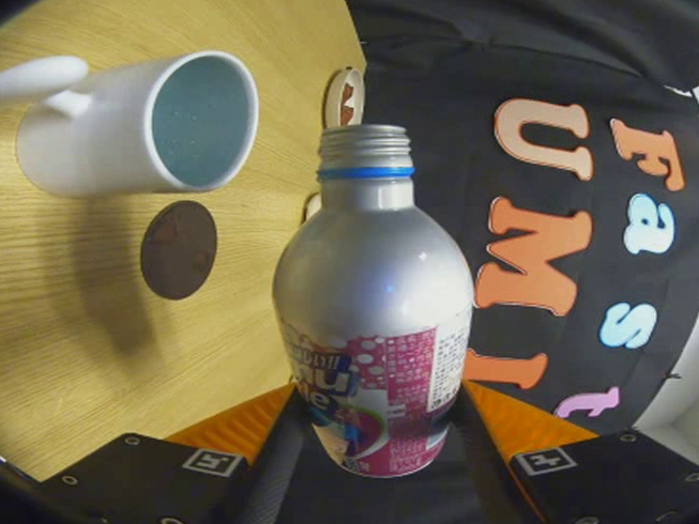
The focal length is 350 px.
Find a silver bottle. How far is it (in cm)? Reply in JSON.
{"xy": [373, 292], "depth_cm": 9.1}
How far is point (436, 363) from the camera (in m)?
0.103
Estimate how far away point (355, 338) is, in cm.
9.4
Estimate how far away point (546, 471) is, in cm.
6.1
